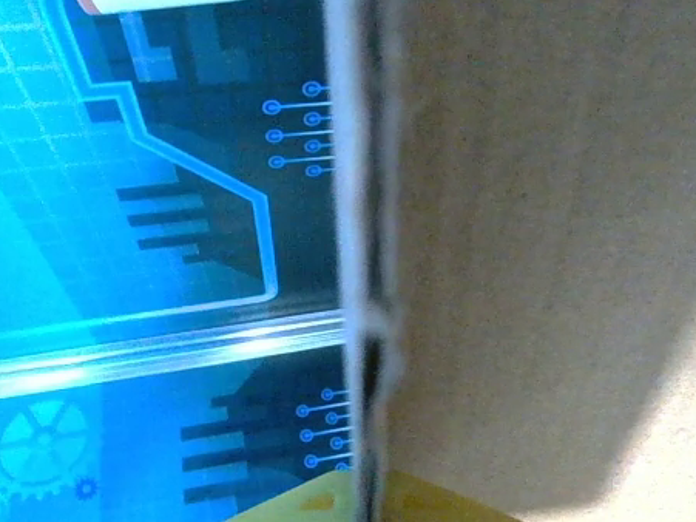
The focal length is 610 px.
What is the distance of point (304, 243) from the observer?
0.768 meters

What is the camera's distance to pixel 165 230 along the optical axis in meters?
0.704

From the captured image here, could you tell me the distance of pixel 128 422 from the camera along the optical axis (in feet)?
2.755

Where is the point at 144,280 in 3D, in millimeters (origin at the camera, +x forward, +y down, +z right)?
(773, 25, -258)

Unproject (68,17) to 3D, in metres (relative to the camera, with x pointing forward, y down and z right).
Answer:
(0.485, -0.191, -0.220)

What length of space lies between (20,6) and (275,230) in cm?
35.0

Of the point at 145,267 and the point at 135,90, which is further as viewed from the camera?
the point at 145,267

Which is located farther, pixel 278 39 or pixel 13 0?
pixel 278 39

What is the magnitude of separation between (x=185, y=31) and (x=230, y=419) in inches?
20.97

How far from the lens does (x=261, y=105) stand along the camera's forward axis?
0.584 meters

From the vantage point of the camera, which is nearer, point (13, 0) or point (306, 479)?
point (13, 0)

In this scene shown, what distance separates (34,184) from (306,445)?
1.543 feet

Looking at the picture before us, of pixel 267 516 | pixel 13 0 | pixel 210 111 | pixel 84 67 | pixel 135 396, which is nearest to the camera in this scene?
pixel 267 516

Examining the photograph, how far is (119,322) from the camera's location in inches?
32.92

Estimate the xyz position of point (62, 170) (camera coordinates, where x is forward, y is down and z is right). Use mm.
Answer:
(607, -89, -283)

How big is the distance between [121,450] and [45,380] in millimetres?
155

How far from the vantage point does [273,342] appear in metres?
0.900

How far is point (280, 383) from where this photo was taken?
87.9 centimetres

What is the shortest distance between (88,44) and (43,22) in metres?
0.035

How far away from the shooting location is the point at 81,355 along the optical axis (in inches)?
34.09

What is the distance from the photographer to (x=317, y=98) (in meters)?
0.588

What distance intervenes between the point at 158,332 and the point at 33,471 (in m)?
0.241

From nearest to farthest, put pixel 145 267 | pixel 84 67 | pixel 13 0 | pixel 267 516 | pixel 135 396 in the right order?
pixel 267 516, pixel 13 0, pixel 84 67, pixel 145 267, pixel 135 396
